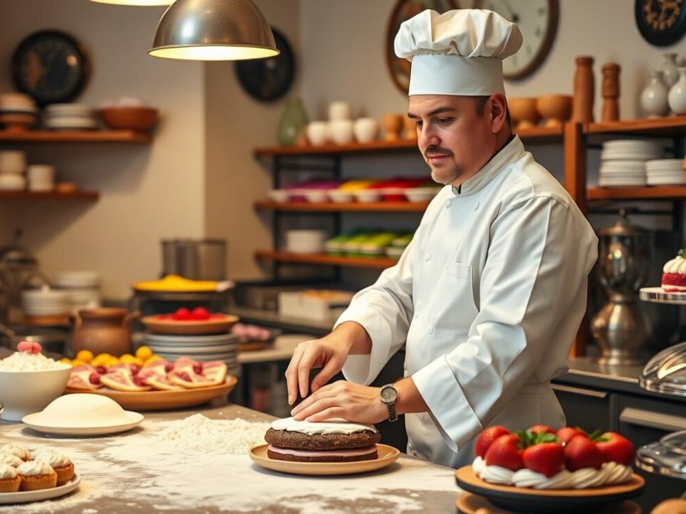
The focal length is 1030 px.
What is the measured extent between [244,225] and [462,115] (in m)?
3.66

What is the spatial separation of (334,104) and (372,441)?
375 centimetres

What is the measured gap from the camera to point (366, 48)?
5.82m

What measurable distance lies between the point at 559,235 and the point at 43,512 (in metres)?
1.24

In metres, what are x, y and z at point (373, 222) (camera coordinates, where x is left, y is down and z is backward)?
(-0.17, -0.20, -5.85)

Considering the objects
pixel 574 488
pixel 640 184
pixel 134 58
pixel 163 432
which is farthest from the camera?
pixel 134 58

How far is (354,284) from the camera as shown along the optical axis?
597 centimetres

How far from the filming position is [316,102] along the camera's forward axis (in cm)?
617

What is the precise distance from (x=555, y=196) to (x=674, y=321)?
6.36 feet

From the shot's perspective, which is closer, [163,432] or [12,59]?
[163,432]

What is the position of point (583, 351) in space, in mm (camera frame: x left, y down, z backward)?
(-941, 369, -4081)

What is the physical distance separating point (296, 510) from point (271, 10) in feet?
15.4

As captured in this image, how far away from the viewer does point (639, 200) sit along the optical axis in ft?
14.0

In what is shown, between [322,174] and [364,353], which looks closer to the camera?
[364,353]

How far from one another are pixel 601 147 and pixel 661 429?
1357 mm

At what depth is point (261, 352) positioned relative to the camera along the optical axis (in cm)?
446

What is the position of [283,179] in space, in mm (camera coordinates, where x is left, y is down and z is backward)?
(359, -468, -6218)

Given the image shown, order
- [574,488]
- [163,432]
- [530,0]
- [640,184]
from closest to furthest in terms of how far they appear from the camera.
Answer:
[574,488]
[163,432]
[640,184]
[530,0]

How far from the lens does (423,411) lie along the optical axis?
2.23 m

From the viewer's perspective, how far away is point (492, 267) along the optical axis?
232cm

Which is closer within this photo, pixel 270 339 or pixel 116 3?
pixel 116 3

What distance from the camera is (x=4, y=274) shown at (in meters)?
5.41

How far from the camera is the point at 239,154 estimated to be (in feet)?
19.5
